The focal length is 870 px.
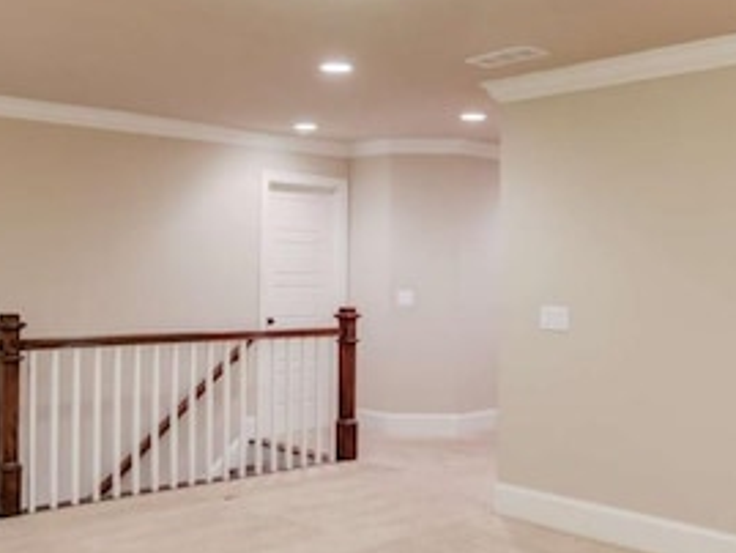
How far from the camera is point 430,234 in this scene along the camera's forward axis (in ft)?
24.1

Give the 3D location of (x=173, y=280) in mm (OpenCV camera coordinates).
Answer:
(-1466, 33, 6468)

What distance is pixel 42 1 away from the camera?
11.5 ft

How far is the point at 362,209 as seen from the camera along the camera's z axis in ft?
24.7

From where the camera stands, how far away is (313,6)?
362 centimetres

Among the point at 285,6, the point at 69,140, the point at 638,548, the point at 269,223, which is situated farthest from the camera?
the point at 269,223

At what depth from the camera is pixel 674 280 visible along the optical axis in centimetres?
439

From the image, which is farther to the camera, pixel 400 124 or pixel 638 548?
pixel 400 124

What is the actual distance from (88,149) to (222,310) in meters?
1.60

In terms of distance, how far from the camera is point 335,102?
566 cm

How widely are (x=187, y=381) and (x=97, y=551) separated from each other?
2.39 metres

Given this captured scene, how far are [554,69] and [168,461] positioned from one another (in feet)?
12.5

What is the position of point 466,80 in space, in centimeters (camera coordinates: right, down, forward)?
(55, -111, 503)

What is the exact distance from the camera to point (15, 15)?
3.70m

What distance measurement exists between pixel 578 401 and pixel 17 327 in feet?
10.1

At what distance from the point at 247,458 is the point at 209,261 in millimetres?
1559

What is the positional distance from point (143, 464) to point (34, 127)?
2.44 meters

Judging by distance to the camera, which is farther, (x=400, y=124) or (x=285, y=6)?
(x=400, y=124)

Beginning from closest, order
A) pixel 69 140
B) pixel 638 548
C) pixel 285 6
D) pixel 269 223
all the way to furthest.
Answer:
pixel 285 6 → pixel 638 548 → pixel 69 140 → pixel 269 223

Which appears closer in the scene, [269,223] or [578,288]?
[578,288]

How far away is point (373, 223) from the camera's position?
7.42 metres

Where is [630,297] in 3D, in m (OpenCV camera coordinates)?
(1.32, 0.11, 4.55)

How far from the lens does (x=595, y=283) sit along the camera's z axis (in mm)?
4686
